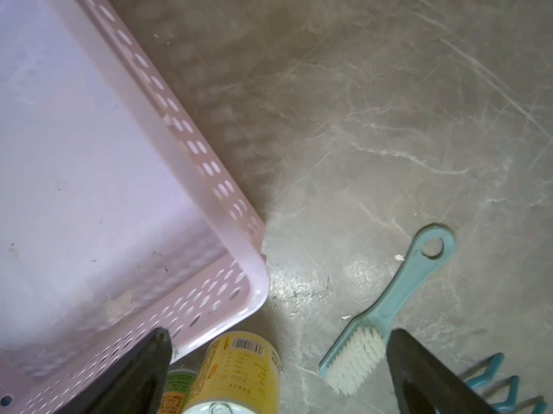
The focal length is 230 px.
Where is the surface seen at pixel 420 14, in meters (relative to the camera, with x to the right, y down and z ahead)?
(0.093, -0.116, 0.152)

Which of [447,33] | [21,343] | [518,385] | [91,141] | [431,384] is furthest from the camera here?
[21,343]

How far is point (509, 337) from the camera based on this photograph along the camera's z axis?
0.20 meters

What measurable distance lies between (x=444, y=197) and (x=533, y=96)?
8.0 cm

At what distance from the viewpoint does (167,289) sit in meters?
0.21

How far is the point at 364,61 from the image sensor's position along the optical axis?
0.16m

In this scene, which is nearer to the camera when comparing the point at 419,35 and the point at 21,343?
the point at 419,35

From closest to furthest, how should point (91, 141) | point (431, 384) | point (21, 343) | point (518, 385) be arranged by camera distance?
point (431, 384)
point (91, 141)
point (518, 385)
point (21, 343)

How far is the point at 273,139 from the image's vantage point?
176 millimetres

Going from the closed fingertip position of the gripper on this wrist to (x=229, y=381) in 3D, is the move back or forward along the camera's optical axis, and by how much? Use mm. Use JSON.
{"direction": "forward", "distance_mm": 73}

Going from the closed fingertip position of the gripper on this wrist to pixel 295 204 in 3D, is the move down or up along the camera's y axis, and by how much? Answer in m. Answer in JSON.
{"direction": "up", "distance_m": 0.053}

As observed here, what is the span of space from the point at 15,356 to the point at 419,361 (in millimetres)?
388

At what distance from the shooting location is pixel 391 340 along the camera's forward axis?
9.7 cm

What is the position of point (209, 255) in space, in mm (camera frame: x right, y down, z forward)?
(-58, 39, 201)

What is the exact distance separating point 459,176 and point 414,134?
0.05 m

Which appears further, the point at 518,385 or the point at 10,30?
the point at 518,385

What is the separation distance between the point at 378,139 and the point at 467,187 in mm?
75

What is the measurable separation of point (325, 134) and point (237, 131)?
0.07m

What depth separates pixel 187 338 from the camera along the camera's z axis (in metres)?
0.13

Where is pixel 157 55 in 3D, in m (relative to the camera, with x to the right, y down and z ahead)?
(-0.086, -0.102, 0.166)

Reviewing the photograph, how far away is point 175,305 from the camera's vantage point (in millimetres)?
187

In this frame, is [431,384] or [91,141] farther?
[91,141]

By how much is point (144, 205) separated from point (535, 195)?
11.88 inches

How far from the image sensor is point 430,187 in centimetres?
17.7

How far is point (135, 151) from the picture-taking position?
184 mm

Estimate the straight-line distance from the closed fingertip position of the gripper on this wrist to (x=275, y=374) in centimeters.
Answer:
13.0

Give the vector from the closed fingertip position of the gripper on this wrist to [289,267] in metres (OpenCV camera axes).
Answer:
(0.012, -0.002, 0.106)
